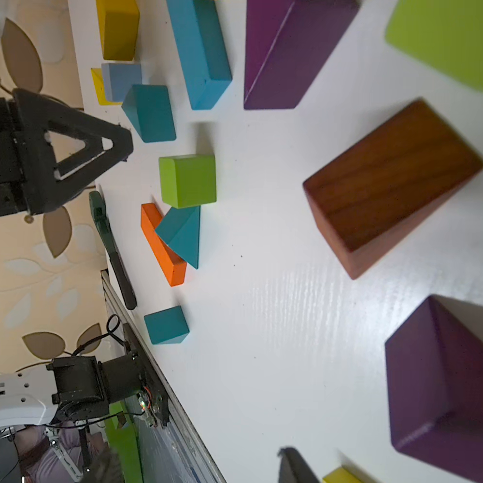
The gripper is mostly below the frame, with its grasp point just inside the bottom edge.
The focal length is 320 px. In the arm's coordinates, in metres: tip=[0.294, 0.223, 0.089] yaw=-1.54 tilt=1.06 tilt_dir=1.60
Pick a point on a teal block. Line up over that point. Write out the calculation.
Teal block: pixel (178, 228)
Spot straight below the gripper: (383, 367)
Gap right in the picture ≈ -0.163 m
Gap up in the picture ≈ 0.012 m
Picture right, in the arm's axes = (cos(yaw), sin(yaw)) = (cos(-1.54), sin(-1.54)) = (0.031, -1.000)
Picture up, in the arm's axes = (-sin(yaw), cos(yaw)) = (1.000, 0.031)
Move = gap right · picture right + gap up · picture up = -0.163 · (0.031, -1.000) + 0.012 · (1.000, 0.031) = (0.007, 0.163) m
Target = tip + move = (0.294, 0.223) + (0.007, 0.163) = (0.301, 0.386) m
Distance to move = √(0.007² + 0.163²) = 0.163 m
Lined up before the move (within 0.02 m)? 0.163 ≥ 0.02, so no
